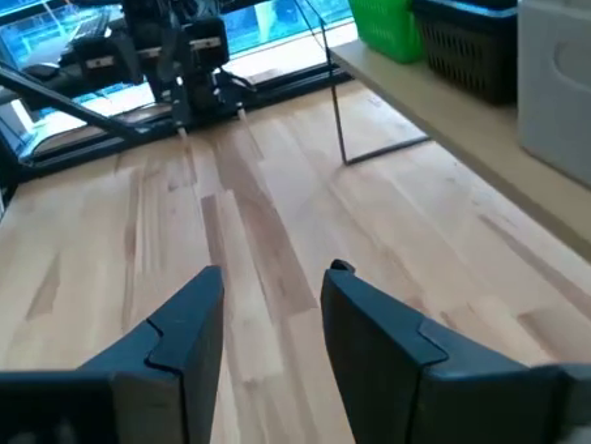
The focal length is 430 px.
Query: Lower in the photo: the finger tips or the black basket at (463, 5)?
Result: The finger tips.
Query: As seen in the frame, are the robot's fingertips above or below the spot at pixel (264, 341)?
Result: Above.
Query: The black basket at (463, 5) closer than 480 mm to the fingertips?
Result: Yes.
